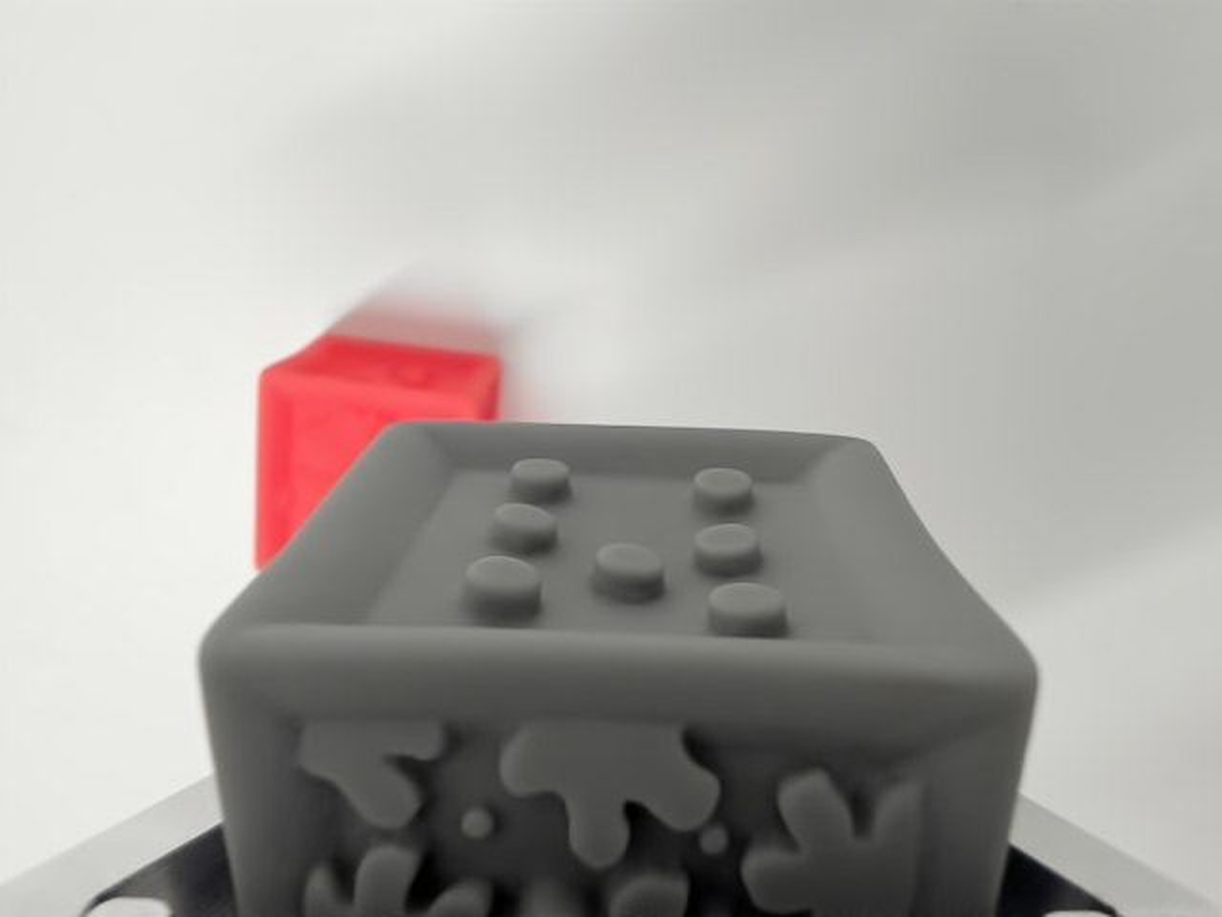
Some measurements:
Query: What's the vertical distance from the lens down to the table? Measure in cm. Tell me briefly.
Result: The camera is 28.8 cm above the table.
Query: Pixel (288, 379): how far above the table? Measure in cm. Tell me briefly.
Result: Relative to the table, the height of pixel (288, 379) is 5.1 cm.
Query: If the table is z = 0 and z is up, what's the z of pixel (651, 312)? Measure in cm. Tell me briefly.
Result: Relative to the table, the height of pixel (651, 312) is 0.0 cm.
